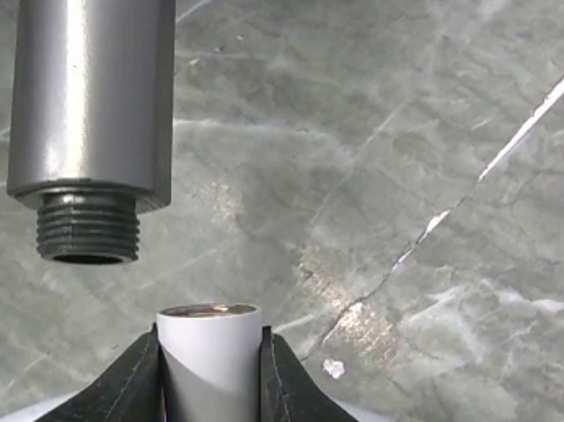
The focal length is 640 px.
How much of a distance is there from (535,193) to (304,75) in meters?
0.088

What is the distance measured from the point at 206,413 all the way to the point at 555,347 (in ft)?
0.367

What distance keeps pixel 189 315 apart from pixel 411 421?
0.088 metres

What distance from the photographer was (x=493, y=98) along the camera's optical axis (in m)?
0.220

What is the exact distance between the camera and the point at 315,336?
0.200 meters

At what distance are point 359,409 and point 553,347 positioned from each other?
0.192 feet

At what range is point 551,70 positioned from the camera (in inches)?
8.65

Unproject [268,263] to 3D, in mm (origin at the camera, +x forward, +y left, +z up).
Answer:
(212, 5, -17)

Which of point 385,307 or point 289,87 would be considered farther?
point 289,87

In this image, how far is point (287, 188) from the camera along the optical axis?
0.221 m

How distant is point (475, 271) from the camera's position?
199 millimetres

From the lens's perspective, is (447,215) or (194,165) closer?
(447,215)

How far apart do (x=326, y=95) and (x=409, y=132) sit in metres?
0.032

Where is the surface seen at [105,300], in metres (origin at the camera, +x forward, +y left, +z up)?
(0.217, 0.061, -0.031)

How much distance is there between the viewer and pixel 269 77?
238 mm

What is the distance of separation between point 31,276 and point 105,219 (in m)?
0.118

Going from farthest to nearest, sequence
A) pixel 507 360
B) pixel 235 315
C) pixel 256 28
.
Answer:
1. pixel 256 28
2. pixel 507 360
3. pixel 235 315

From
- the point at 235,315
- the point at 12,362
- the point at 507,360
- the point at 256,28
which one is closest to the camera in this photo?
the point at 235,315

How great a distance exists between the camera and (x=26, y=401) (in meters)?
0.208

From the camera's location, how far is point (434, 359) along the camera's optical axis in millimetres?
192

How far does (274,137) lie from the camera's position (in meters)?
0.229

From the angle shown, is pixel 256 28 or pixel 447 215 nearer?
pixel 447 215

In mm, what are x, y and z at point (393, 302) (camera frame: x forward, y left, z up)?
(200, -34, -28)
